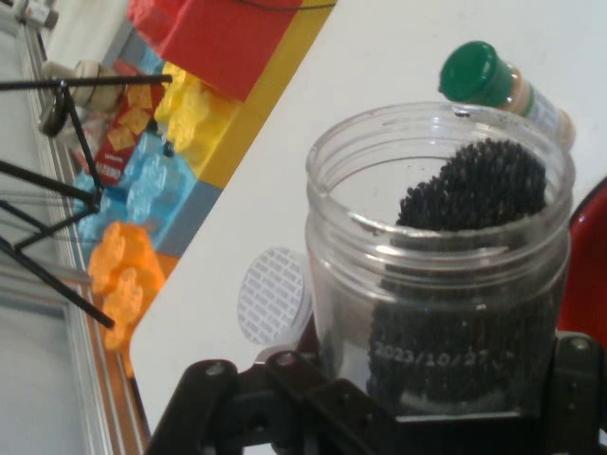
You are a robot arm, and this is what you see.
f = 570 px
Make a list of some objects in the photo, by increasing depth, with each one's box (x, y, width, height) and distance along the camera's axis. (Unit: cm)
red bowl: [558, 178, 49, 170]; 29.0 cm
green cap spice bottle: [439, 41, 137, 109]; 32.1 cm
white round lid: [237, 247, 75, 99]; 35.8 cm
red plastic block: [127, 0, 175, 100]; 84.2 cm
orange plastic block: [155, 64, 86, 112]; 93.1 cm
black metal rack: [0, 75, 172, 253]; 103.3 cm
red cracker box: [95, 84, 69, 101]; 104.8 cm

